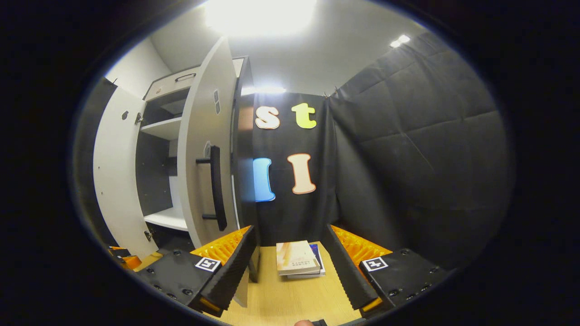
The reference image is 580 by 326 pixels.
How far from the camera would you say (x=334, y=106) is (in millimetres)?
1051

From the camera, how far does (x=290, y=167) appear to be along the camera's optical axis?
93.3 cm

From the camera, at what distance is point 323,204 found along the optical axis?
96.5cm

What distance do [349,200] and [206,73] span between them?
0.977 meters

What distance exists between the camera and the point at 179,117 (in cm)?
36.4

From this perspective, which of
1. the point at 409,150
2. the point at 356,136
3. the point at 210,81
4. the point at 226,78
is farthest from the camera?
the point at 356,136

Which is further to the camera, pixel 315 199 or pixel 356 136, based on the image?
pixel 315 199

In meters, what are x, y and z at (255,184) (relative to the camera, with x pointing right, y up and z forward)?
(-0.200, -0.119, 0.788)

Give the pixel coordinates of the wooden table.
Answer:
(290,299)

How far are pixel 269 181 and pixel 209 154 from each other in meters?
0.651

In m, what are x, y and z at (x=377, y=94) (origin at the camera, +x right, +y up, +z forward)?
(0.489, 0.454, 0.596)

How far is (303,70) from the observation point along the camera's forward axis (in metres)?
1.159

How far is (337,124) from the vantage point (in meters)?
1.017

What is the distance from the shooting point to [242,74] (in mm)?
389

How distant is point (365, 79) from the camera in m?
0.659

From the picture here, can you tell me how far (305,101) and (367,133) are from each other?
0.662 meters

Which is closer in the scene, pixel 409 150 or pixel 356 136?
pixel 409 150

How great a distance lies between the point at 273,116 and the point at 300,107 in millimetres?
263
